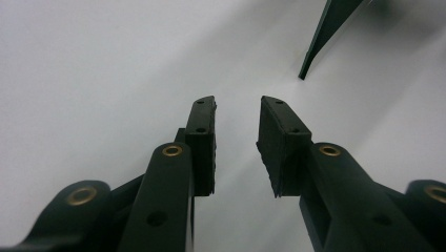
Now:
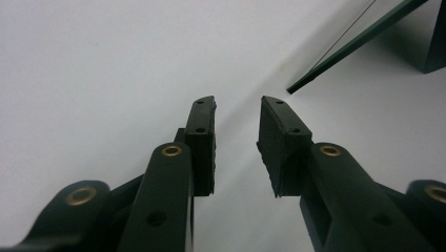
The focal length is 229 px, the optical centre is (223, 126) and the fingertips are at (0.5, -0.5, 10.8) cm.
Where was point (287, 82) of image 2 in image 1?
[298, 68]
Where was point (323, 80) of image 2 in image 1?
[332, 66]
